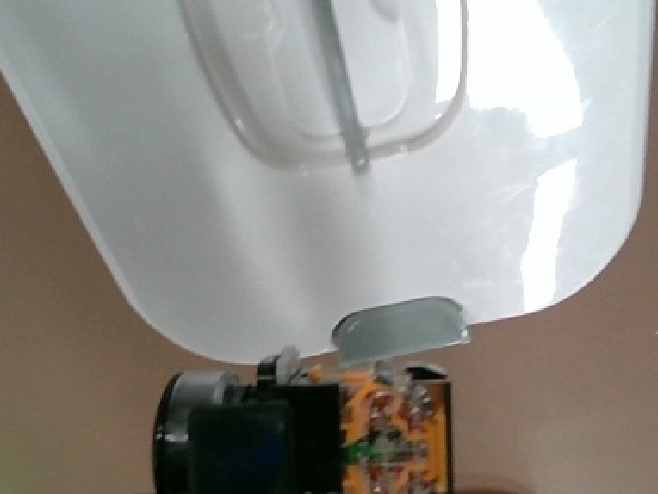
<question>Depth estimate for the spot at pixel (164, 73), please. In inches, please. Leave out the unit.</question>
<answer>9.7</answer>
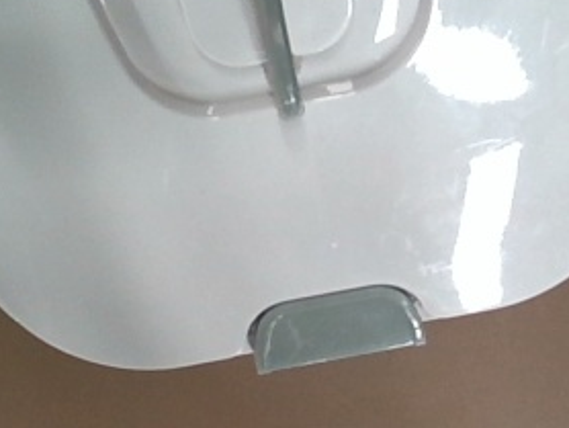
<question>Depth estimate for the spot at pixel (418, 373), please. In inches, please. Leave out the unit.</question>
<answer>19.9</answer>
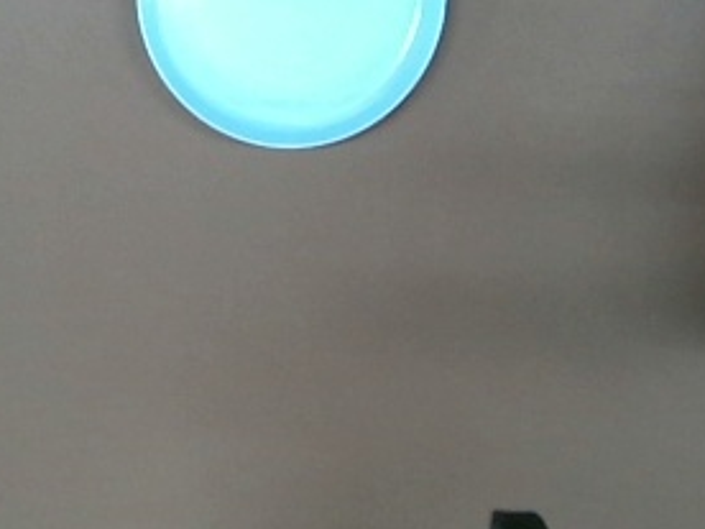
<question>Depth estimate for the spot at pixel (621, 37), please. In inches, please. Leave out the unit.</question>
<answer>24.4</answer>
